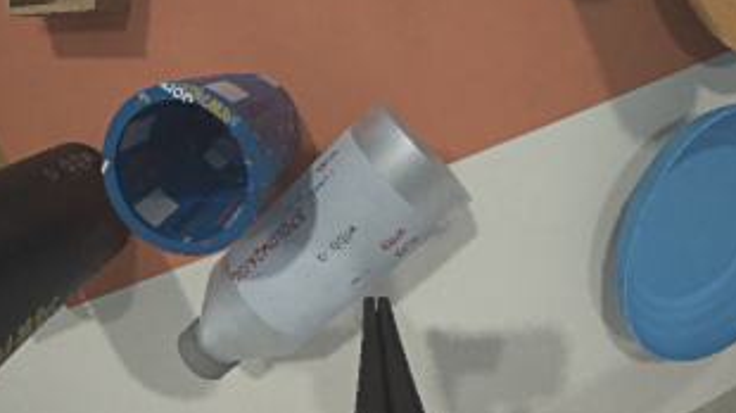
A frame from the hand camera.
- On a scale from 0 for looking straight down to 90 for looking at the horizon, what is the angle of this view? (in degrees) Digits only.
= 20
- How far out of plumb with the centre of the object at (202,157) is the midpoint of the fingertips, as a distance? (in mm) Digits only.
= 65
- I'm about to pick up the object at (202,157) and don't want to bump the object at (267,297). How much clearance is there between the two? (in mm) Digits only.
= 6
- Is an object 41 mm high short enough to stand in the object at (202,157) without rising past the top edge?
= Yes
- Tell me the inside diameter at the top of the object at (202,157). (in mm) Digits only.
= 42
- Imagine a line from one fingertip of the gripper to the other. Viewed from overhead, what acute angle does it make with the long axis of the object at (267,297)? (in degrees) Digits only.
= 47
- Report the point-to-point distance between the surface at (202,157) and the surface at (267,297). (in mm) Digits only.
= 66
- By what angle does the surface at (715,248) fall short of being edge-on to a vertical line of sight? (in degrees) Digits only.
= 90
